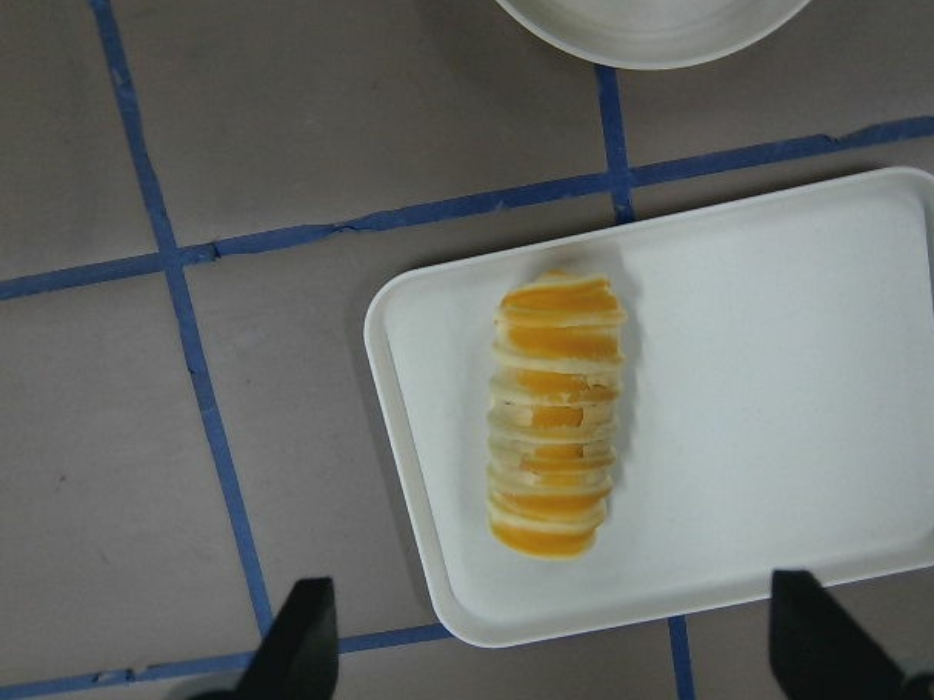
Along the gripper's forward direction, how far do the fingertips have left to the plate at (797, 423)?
23.2 centimetres

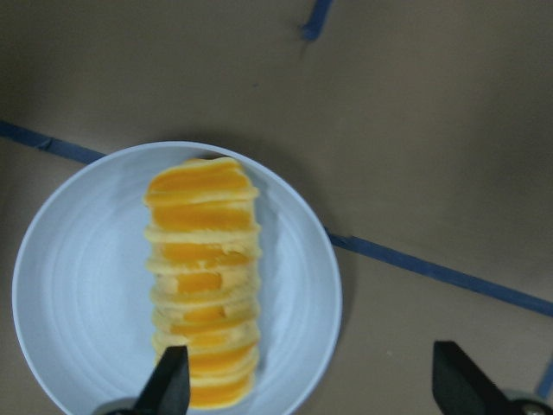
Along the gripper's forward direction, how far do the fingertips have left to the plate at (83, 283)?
10.1 centimetres

